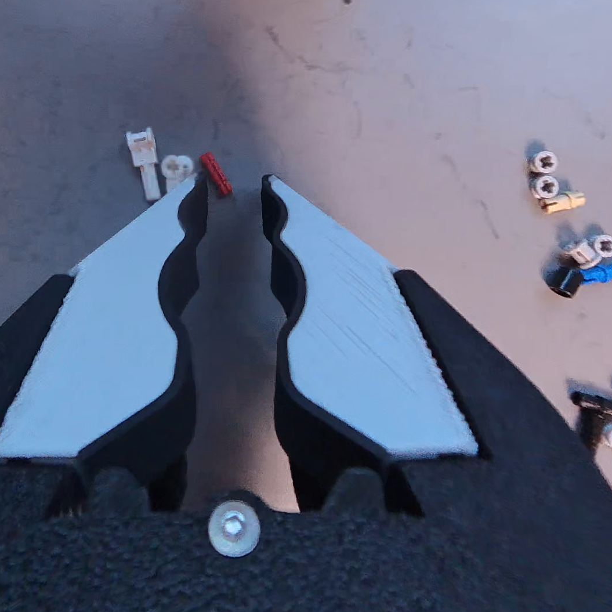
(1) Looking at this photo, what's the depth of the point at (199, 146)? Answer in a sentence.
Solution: The point at (199, 146) is at a depth of 0.149 m.
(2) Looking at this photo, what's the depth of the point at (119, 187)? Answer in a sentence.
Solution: The point at (119, 187) is at a depth of 0.146 m.
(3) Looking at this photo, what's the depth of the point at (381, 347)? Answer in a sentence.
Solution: The point at (381, 347) is at a depth of 0.084 m.
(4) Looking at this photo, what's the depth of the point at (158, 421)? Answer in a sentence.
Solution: The point at (158, 421) is at a depth of 0.070 m.
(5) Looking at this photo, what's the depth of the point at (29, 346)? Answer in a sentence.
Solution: The point at (29, 346) is at a depth of 0.075 m.
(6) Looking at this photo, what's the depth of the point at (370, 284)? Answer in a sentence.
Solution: The point at (370, 284) is at a depth of 0.096 m.
